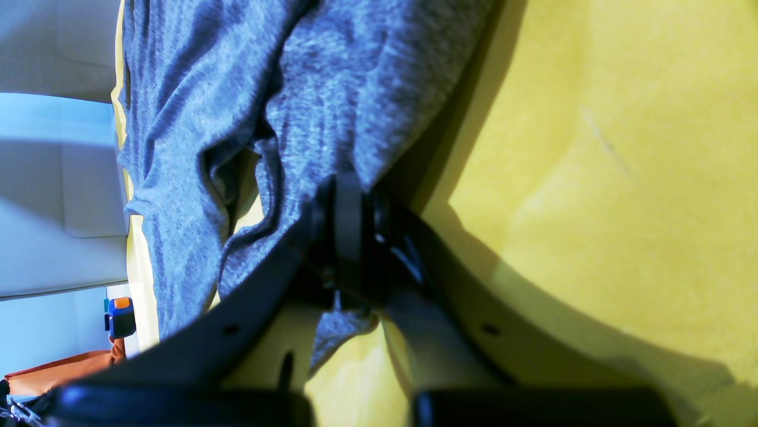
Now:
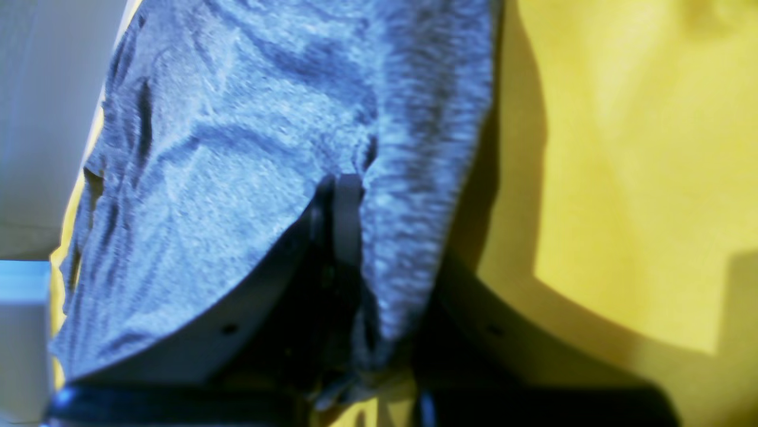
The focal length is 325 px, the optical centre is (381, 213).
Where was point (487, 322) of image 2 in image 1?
on the gripper
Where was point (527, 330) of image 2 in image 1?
on the gripper
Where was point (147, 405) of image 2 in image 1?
on the gripper
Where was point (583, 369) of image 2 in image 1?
on the gripper
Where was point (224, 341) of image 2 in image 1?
on the gripper
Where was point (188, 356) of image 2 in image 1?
on the gripper
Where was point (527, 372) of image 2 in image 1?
on the gripper
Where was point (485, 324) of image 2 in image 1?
on the gripper
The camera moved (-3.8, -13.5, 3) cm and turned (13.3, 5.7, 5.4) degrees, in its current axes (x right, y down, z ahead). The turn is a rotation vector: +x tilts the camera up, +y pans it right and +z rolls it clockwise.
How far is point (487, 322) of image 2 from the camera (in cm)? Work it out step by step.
In image 1: it moves with the camera, so can't triangulate
Depth ~ 6.2 cm
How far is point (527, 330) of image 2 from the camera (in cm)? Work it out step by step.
In image 1: it moves with the camera, so can't triangulate
Depth ~ 5.9 cm
